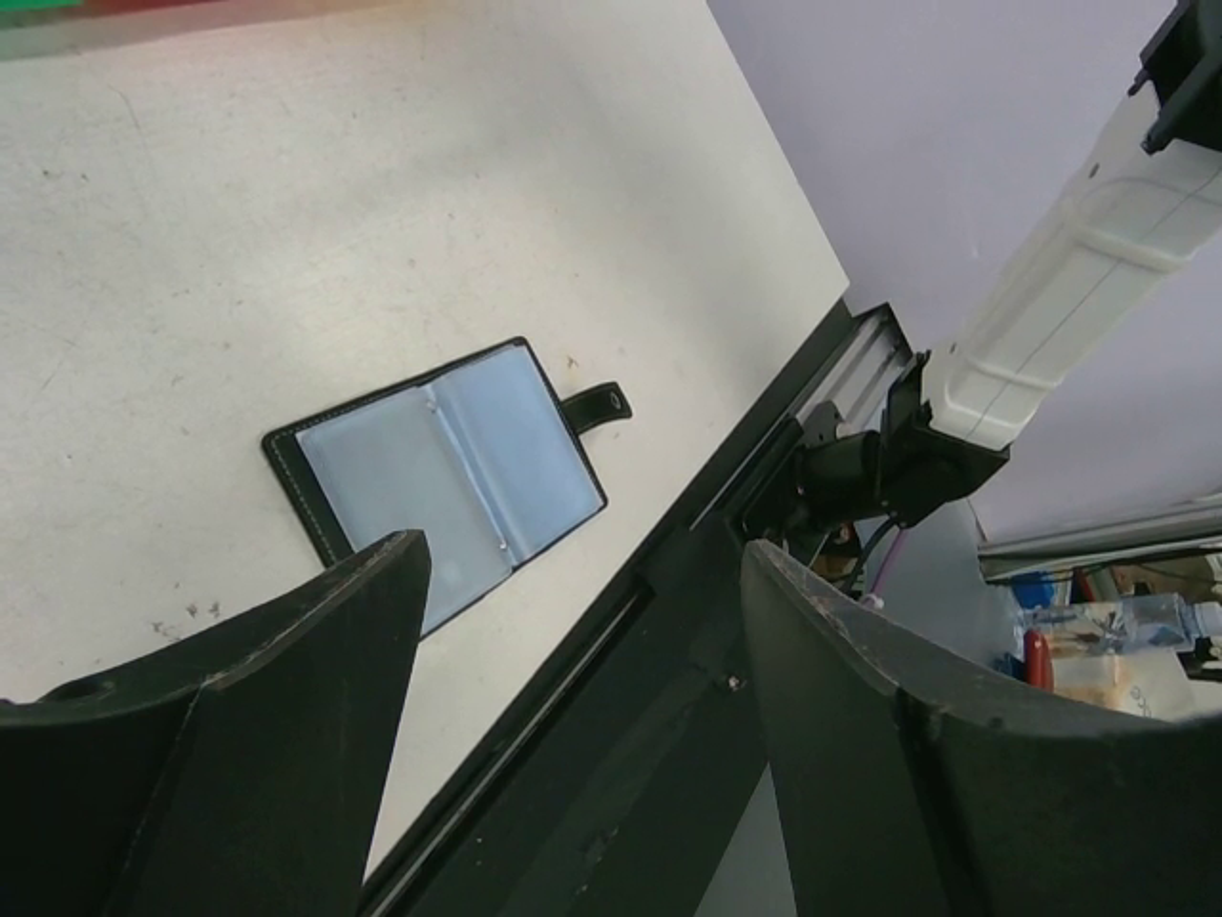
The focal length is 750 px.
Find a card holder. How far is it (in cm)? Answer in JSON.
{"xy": [464, 453], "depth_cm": 35.3}
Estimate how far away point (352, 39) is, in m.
0.376
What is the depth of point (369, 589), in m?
0.115
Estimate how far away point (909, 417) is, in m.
0.461
